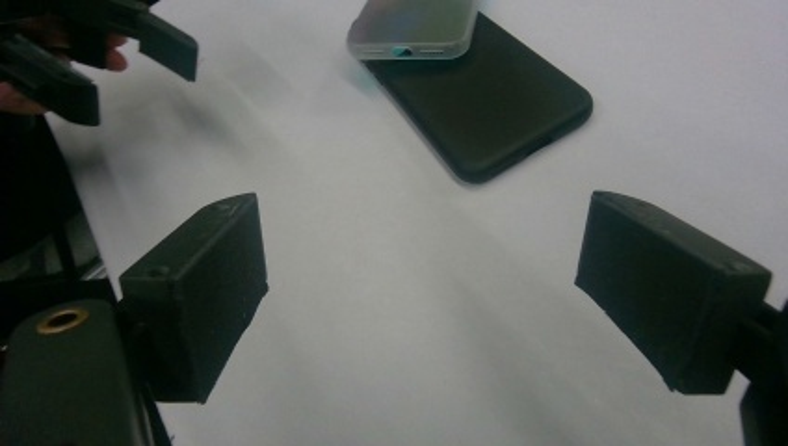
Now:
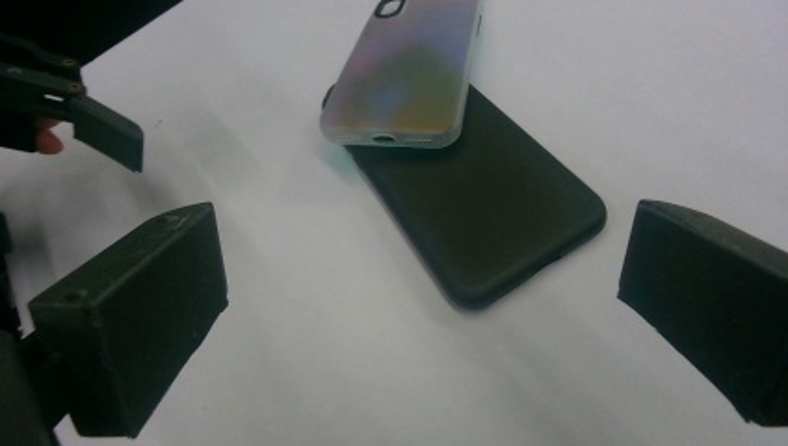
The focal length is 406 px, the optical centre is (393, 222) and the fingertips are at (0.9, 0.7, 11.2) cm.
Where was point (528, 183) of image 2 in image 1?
[527, 84]
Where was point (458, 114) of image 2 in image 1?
[467, 29]
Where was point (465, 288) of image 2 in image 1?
[468, 164]
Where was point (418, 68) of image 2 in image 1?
out of view
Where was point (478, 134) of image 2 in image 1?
[485, 51]
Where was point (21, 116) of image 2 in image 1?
[94, 33]
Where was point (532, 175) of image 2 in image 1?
[530, 78]
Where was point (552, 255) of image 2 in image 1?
[545, 136]
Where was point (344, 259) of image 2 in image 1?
[366, 154]
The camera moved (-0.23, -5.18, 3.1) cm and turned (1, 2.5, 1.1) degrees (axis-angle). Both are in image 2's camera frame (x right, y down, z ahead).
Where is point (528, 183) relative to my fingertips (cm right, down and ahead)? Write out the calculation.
Same point in image 1: (527, 84)
Lens distortion: small
Corrected for the turn = (527, 84) rotated by (-1, -2.5, -1.1) degrees = (504, 91)
Disparity in y = 91 - 183 = -92 px
Pixels from centre = 91 - 222 = -131 px
Depth = (focal length · move down - pixels from centre · move ahead) / disparity = (406 · (-5.18) - (-131) · 3.1) / (-92) = (-2103.08 - (-406.1)) / (-92) = -1696.98 / (-92) = 18.4 cm
Right of the camera = (x - centre x) · depth / focal length = (528 - 393) · 18.4 / 406 = 6.1 cm
Down from the camera = (y - centre y) · depth / focal length = (183 - 222) · 18.4 / 406 = -1.8 cm
From the fingertips = (right, down, depth) - fingertips = (6.1, -1.8, 18.4) - (0.9, 0.7, 11.2) = (5.2, -2.5, 7.2) cm
If I closed now, would that point be between the fingertips? no
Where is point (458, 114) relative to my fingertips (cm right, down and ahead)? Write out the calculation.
Same point in image 1: (467, 29)
Lens distortion: small
Corrected for the turn = (467, 29) rotated by (-1, -2.5, -1.1) degrees = (445, 38)
Disparity in y = 38 - 114 = -76 px
Pixels from centre = 38 - 222 = -184 px
Depth = (focal length · move down - pixels from centre · move ahead) / disparity = (406 · (-5.18) - (-184) · 3.1) / (-76) = (-2103.08 - (-570.4)) / (-76) = -1532.68 / (-76) = 20.2 cm
Right of the camera = (x - centre x) · depth / focal length = (458 - 393) · 20.2 / 406 = 3.2 cm
Down from the camera = (y - centre y) · depth / focal length = (114 - 222) · 20.2 / 406 = -5.4 cm
From the fingertips = (right, down, depth) - fingertips = (3.2, -5.4, 20.2) - (0.9, 0.7, 11.2) = (2.3, -6.1, 9.0) cm
If I closed now, would that point be between the fingertips? no
